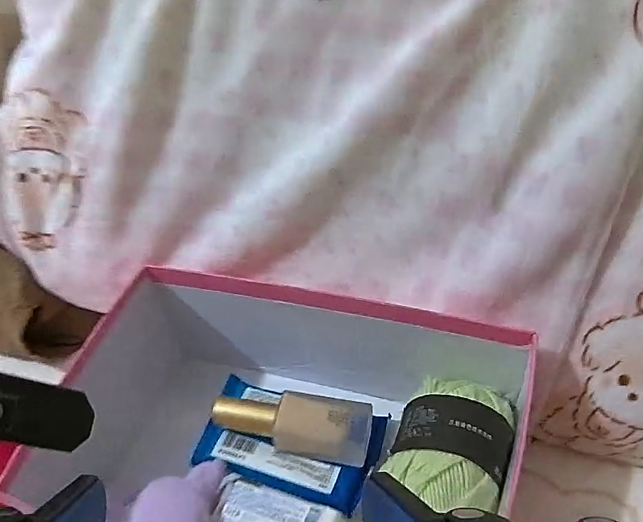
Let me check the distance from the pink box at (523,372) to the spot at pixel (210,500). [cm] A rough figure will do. 22
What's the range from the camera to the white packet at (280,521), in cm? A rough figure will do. 36
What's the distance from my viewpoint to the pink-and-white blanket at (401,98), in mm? 345
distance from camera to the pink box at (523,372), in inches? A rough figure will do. 14
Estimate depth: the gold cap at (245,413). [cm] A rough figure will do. 40
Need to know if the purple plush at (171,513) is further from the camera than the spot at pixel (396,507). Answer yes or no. Yes
